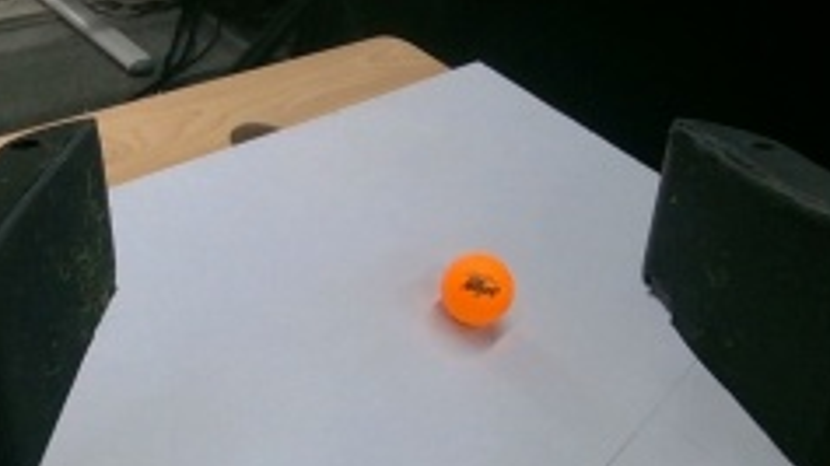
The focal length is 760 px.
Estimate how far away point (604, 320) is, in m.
0.464
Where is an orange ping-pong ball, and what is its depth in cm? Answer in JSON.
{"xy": [478, 278], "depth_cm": 41.1}
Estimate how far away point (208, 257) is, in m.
0.427
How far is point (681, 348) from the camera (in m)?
0.462
